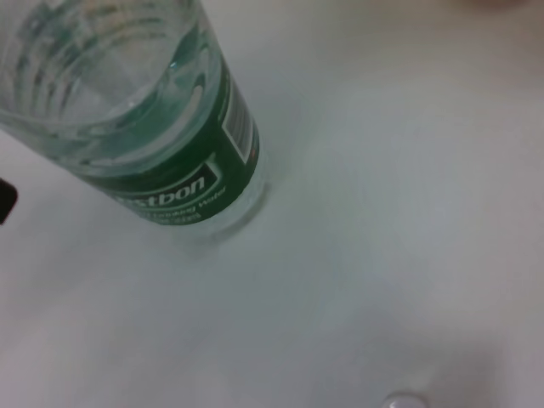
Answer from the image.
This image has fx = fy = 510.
Let me check the distance from the spot at pixel column 493, row 329 to the spot at pixel column 3, row 325. Answer in m. A rough figure will do. Format: JSON
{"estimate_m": 0.20}
Would you say the spot at pixel column 3, row 325 sits under 0.1 meters away from the camera? Format: JSON
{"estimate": false}
How far is the spot at pixel column 493, row 329 from where the picture was taken, in m? A rough figure will do. Format: JSON
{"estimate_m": 0.18}
is the camera less than 0.09 meters away from the spot at pixel column 464, row 232
Format: JSON
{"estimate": false}
How much further away from here is the spot at pixel column 302, row 276 than the spot at pixel column 129, row 157, in m? A rough figure will do. Format: JSON
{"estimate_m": 0.07}
Estimate depth: the spot at pixel column 458, row 71. Answer in m. A rough figure will do. Format: JSON
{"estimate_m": 0.21}
